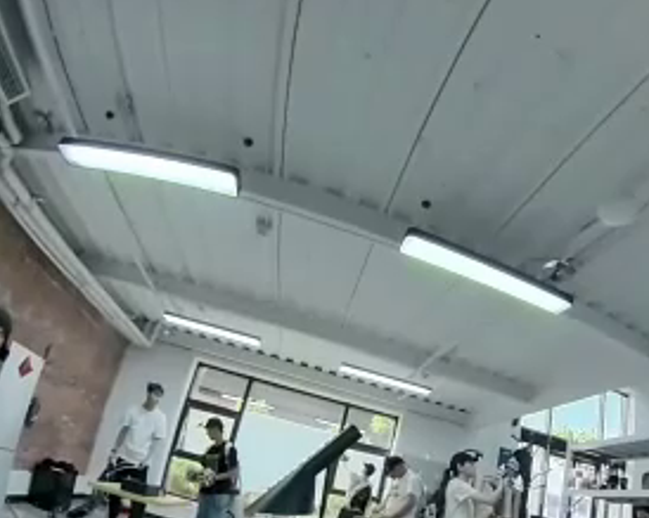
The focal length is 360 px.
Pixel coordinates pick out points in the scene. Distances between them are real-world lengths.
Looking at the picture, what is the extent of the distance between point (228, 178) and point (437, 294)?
1731 millimetres

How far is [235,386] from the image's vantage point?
15.568 ft

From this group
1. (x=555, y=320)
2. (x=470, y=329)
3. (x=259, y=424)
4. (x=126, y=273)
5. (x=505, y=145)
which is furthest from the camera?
(x=259, y=424)

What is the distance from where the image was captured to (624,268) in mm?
1803

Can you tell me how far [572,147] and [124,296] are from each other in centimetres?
479.7

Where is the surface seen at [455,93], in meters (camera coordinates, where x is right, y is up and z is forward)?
(0.529, 0.758, 1.566)

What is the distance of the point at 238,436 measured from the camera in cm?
444.2

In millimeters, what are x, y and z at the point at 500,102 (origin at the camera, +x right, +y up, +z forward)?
(712, 729, 1504)

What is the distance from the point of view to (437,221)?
219.2 cm

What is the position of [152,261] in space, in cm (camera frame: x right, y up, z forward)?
(-172.2, 5.0, 372.5)

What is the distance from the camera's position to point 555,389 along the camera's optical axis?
327.9 cm

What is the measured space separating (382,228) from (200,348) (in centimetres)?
366.4

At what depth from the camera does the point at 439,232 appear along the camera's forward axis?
88.80 inches

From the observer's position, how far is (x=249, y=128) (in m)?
2.098

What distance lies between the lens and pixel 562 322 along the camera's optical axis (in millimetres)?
2444

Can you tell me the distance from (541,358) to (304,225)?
8.251 feet

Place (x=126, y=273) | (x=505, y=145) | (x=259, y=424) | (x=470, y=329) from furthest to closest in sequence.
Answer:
(x=259, y=424)
(x=126, y=273)
(x=470, y=329)
(x=505, y=145)

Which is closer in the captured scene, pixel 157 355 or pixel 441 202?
pixel 441 202

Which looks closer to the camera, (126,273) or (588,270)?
(588,270)

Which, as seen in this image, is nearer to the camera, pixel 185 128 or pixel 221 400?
pixel 185 128

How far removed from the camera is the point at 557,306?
6.035 feet

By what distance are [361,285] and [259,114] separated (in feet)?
5.071

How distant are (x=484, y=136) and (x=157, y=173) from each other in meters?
1.644
